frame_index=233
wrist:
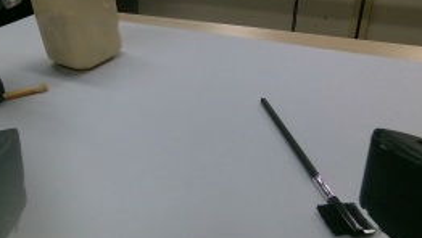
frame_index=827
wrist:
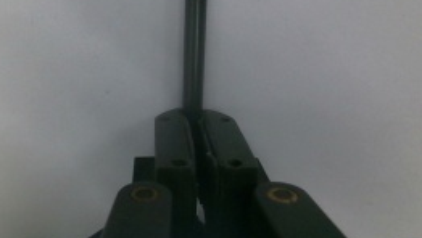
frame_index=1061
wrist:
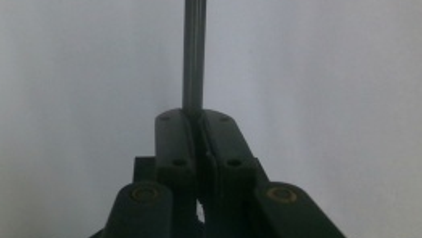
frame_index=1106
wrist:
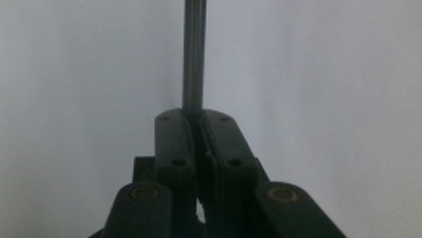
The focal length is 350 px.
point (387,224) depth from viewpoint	0.178 metres
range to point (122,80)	0.167 metres
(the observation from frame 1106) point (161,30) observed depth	0.165 metres
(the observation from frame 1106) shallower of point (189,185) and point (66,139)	point (189,185)
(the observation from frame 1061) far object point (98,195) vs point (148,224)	point (98,195)
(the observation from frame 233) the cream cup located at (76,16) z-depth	0.383 metres
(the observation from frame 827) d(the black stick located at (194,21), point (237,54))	0.016 metres
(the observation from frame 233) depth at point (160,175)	0.261 metres
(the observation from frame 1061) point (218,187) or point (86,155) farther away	point (86,155)
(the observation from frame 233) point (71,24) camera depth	0.384 metres
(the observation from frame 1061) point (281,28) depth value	0.175 metres
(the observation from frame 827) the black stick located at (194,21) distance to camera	0.096 metres
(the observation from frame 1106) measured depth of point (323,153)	0.174 metres
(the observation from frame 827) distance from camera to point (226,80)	0.104 metres
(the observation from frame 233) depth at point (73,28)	0.387 metres
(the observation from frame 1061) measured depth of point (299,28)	0.175 metres
